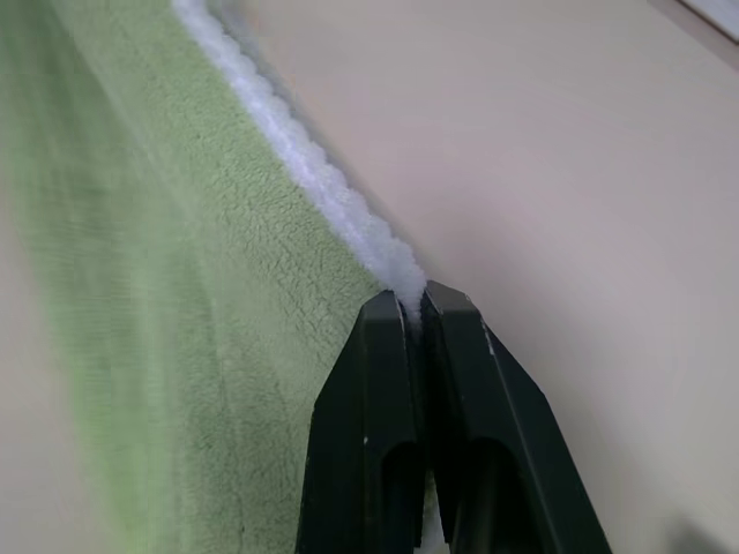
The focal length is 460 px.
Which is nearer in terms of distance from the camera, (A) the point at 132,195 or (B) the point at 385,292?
(B) the point at 385,292

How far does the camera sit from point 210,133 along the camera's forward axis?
0.376 feet

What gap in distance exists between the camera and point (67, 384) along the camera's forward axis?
0.12 meters

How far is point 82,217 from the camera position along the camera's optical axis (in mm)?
131

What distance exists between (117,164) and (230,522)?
10.1cm

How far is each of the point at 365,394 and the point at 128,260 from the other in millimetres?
92

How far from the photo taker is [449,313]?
0.07 meters

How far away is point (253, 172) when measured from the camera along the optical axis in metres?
0.11

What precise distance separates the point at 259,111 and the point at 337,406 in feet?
0.27

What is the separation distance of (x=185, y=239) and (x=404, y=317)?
0.07m

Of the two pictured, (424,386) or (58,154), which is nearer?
(424,386)

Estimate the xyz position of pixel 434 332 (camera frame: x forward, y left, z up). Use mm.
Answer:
(74, -12, -9)

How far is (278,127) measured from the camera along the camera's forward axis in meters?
0.11

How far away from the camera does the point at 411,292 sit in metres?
0.09

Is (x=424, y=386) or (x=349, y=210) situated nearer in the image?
(x=424, y=386)

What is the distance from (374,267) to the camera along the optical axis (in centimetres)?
9.4

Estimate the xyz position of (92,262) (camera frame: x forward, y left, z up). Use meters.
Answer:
(0.127, 0.076, 0.004)

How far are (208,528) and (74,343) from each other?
63 millimetres

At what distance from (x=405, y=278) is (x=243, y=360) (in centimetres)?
4.4

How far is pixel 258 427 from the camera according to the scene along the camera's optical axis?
0.324ft

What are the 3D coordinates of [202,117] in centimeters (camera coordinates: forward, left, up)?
(11.6, 4.1, 4.1)
